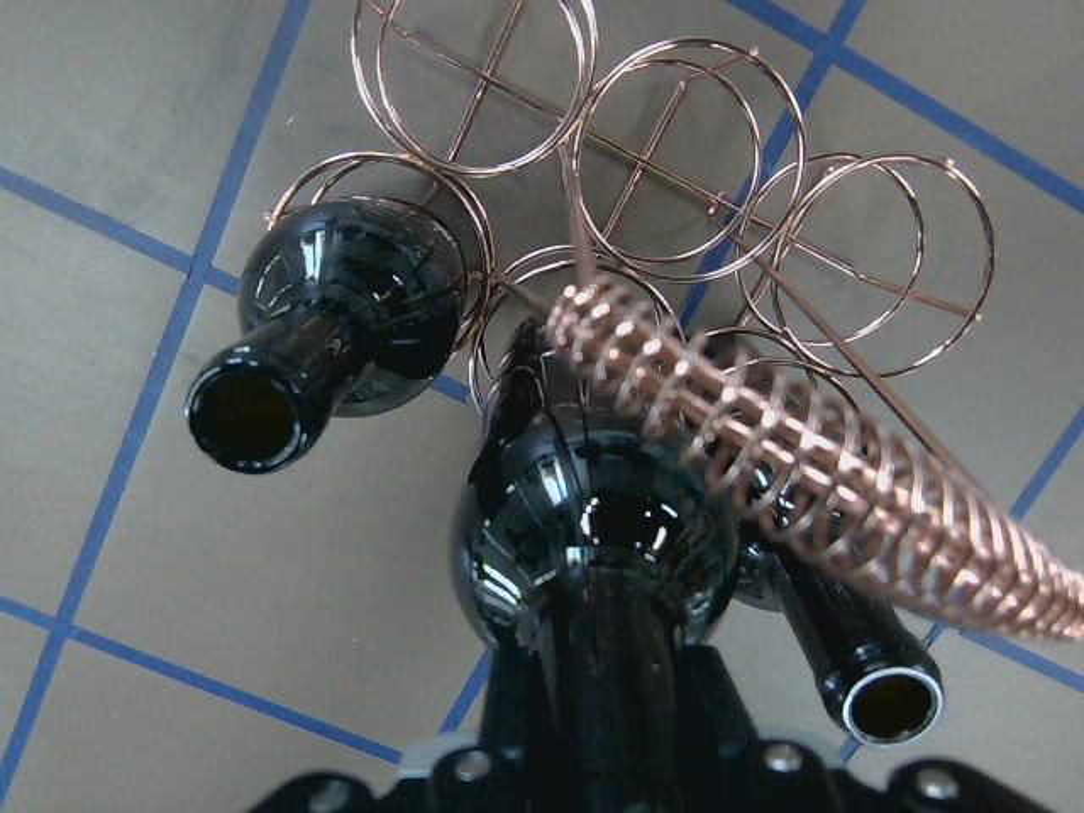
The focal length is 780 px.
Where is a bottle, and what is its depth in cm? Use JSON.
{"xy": [351, 297], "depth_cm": 22.7}
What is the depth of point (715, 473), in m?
0.11
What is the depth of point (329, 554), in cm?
45.6
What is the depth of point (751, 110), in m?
0.39
